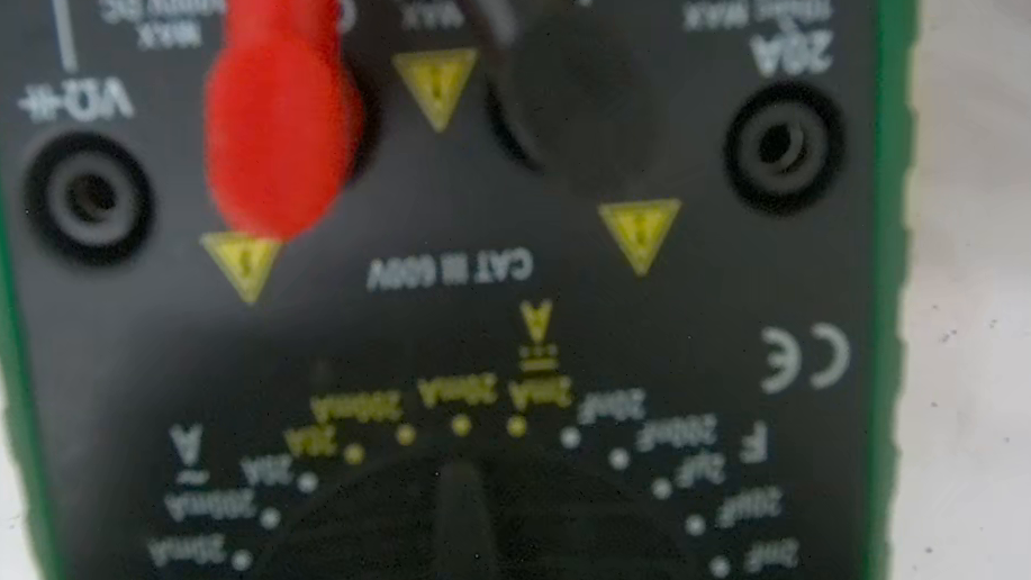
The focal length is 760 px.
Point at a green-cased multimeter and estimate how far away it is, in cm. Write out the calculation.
Pixel: (462, 467)
Endpoints: (0, 362), (900, 362)
Span in the image = 900 - 0 = 900 px
Actual span ≈ 7.5 cm
Distance = focal length × actual span / span in the image = 760 × 7.5 / 900 = 6.3 cm
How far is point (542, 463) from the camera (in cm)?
6.4
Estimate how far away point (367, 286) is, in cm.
6.1
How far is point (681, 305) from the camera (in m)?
0.062
